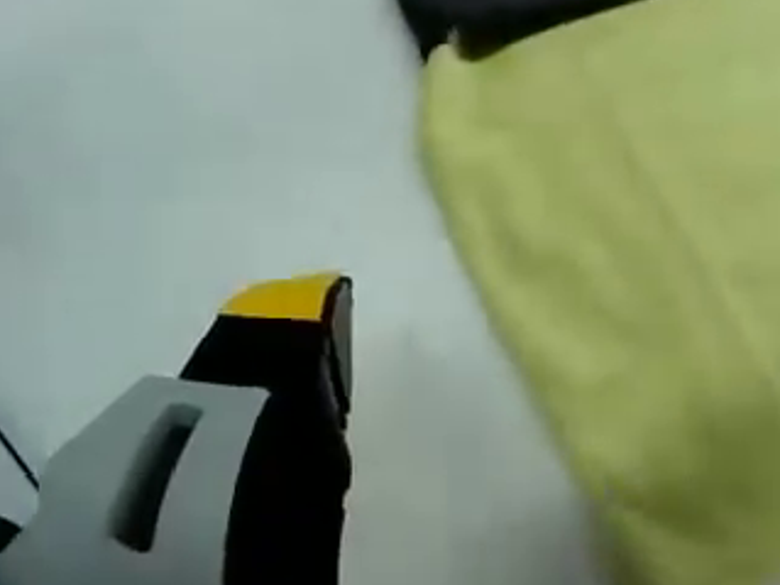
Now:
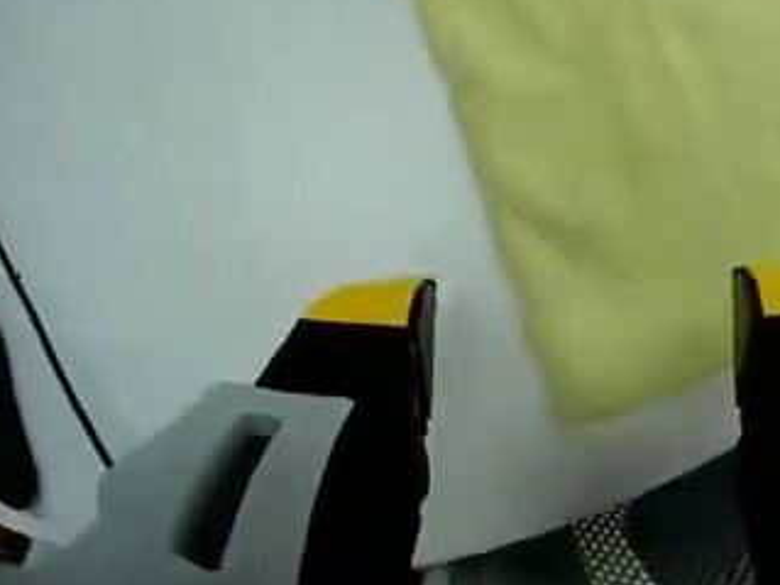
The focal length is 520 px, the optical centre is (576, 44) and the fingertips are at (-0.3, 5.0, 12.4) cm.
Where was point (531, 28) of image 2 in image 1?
[599, 310]
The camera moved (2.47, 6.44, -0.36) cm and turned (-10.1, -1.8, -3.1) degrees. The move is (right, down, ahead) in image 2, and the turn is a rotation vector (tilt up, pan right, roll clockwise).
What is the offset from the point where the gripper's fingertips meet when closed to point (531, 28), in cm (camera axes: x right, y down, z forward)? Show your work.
Match in image 1: (599, 310)
Lens distortion: too large to triangulate
Estimated depth ≈ 17.6 cm
Right of the camera = (x - centre x) × depth / focal length = (531 - 576) × 17.6 / 520 = -1.5 cm
Down from the camera = (y - centre y) × depth / focal length = (28 - 44) × 17.6 / 520 = -0.5 cm
From the fingertips = (right, down, depth) - fingertips = (-1.5, -0.5, 17.6) - (-0.3, 5.0, 12.4) = (-1.2, -5.5, 5.2) cm
If I closed now, would that point be between the fingertips? no
